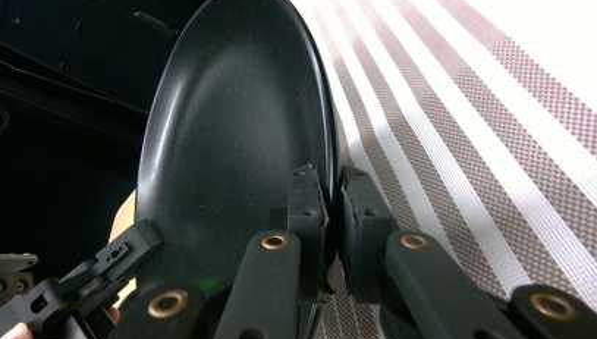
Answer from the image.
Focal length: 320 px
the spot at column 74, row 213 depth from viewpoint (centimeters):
147.2
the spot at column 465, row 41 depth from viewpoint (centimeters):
19.4
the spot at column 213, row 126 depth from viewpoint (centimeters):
21.4
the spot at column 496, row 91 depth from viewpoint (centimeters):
16.9
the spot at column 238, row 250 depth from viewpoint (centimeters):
17.7
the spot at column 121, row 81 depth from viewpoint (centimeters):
158.4
